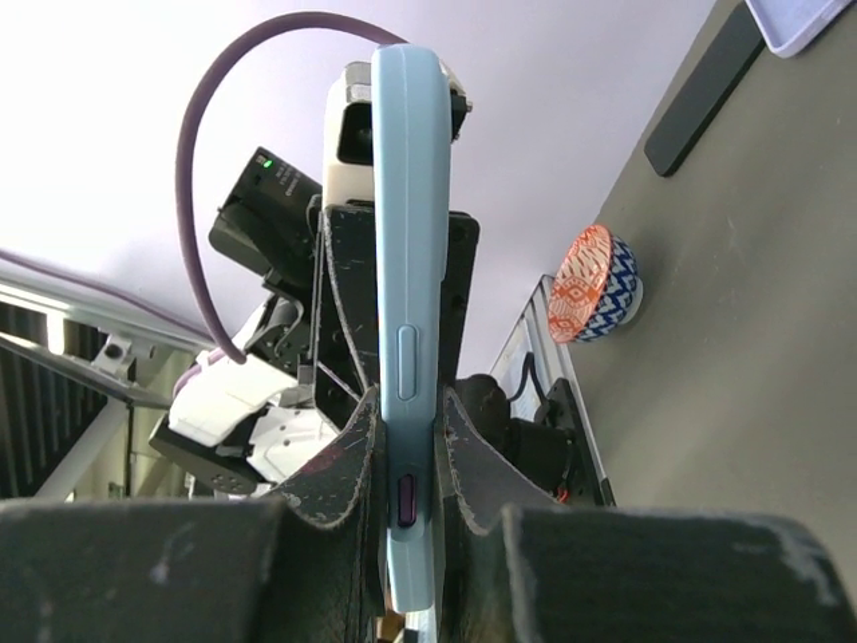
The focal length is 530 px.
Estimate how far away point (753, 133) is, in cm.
39.8
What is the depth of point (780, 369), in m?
0.312
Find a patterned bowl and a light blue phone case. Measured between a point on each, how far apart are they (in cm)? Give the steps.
Patterned bowl: at (596, 295), depth ≈ 45.7 cm
Light blue phone case: at (411, 113), depth ≈ 8.5 cm
Offset in the image plane ≈ 15.0 cm
Depth offset = 45.7 − 8.5 = 37.2 cm
Straight-line distance = √(offset in the image plane² + depth offset²) = √(15.0² + 37.2²) = 40.1 cm
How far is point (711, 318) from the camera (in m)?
0.384
